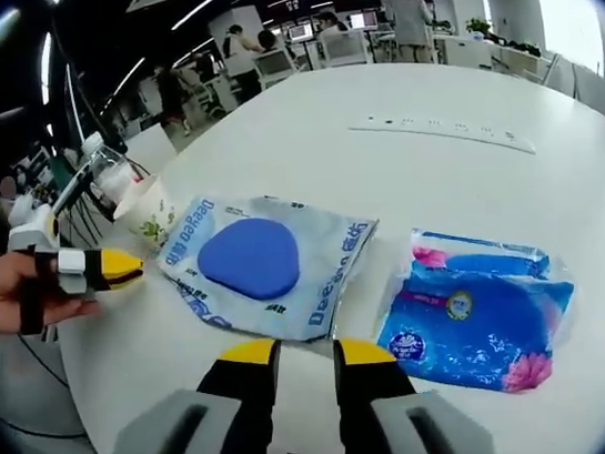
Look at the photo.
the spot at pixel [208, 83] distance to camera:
124.7 inches
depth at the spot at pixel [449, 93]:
14.2 inches
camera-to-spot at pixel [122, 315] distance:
8.3 inches
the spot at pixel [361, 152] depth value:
11.1 inches
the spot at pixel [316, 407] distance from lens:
4.4 inches
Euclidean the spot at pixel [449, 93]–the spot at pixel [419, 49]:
91.6 inches
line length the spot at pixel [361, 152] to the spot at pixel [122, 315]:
14.4 inches
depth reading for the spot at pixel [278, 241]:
7.8 inches
